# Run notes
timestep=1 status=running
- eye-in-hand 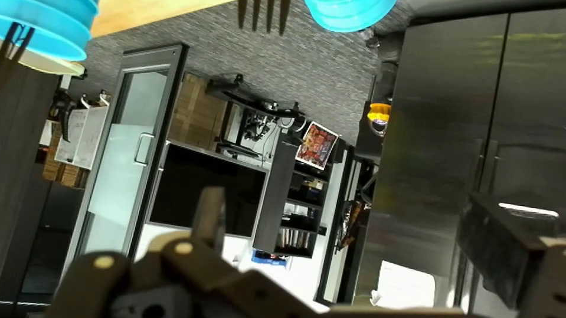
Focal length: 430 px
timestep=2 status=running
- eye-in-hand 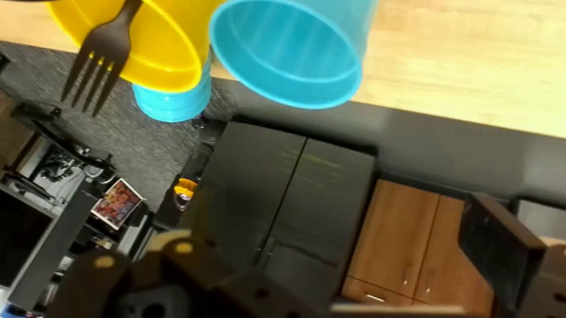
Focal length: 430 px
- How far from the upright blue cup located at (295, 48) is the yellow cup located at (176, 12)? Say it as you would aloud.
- seven centimetres
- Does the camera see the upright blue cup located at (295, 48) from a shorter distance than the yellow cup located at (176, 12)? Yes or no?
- no
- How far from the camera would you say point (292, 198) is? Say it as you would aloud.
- two hundred twenty-three centimetres
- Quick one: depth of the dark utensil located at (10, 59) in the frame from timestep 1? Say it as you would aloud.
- twenty-eight centimetres
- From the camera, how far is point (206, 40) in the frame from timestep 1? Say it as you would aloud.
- three hundred thirty-six centimetres
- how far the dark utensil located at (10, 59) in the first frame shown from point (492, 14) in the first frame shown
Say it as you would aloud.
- two hundred thirty-two centimetres
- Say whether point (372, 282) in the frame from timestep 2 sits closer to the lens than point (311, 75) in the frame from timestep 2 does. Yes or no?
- no
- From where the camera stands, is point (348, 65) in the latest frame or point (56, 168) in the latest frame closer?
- point (348, 65) in the latest frame
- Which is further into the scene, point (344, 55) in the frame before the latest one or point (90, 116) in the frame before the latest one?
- point (90, 116) in the frame before the latest one
